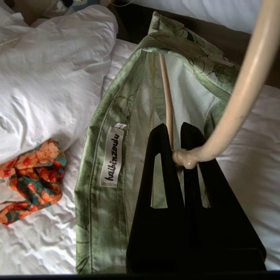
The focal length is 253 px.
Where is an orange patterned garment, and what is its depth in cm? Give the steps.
Pixel: (16, 187)
Endpoints: (7, 161), (33, 212)
Apparent size = √((33 − 7)² + (212 − 161)²) = 57 px
Physical size ≈ 22.6 cm
Depth = focal length × physical size ÷ apparent size = 253 × 22.6 ÷ 57 = 100.3 cm
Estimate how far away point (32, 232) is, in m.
0.956
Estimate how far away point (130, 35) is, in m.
2.012
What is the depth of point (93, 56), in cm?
108.5
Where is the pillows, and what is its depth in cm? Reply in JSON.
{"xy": [1, 85], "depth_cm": 90.6}
